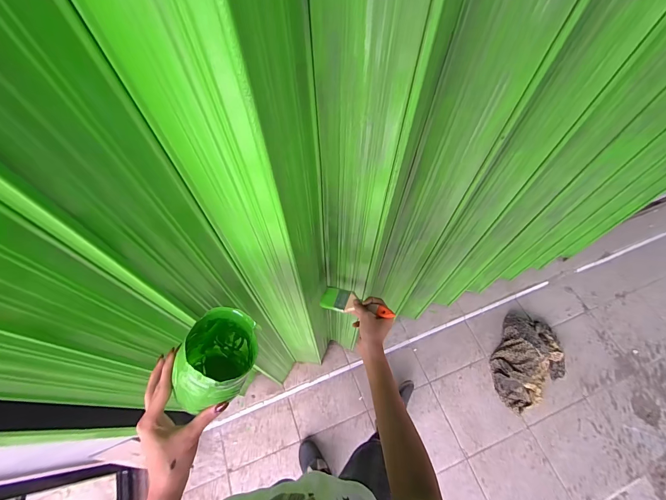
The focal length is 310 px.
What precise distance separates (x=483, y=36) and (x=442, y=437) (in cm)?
131.1

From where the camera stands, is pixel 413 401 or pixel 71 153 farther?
pixel 413 401

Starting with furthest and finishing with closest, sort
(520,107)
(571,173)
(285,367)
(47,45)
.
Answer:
1. (285,367)
2. (571,173)
3. (520,107)
4. (47,45)

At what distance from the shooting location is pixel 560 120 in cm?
47.7

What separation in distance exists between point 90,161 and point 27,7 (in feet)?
0.34

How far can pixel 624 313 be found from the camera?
1392mm

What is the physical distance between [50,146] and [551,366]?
1.63 metres

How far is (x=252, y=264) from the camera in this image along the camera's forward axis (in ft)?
1.71

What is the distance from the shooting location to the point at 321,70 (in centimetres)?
31.2

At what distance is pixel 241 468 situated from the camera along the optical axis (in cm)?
113.6

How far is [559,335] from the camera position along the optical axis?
1347 mm

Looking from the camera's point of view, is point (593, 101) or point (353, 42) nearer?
point (353, 42)

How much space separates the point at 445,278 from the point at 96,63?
98.3cm

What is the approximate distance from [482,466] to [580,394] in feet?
1.67

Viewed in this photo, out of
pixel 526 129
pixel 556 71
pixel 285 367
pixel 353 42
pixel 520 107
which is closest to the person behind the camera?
pixel 353 42

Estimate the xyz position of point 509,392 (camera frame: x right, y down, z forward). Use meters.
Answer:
(0.715, 0.576, 1.240)

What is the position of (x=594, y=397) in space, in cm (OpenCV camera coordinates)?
(105.8, 59.6, 124.1)

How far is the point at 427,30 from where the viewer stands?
0.25 meters

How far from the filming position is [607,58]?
1.294ft

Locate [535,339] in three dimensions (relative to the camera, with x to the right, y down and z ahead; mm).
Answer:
(845, 372, 1278)

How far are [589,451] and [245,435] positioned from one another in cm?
131.4

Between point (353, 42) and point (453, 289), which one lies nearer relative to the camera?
point (353, 42)

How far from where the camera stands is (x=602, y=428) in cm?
119.2
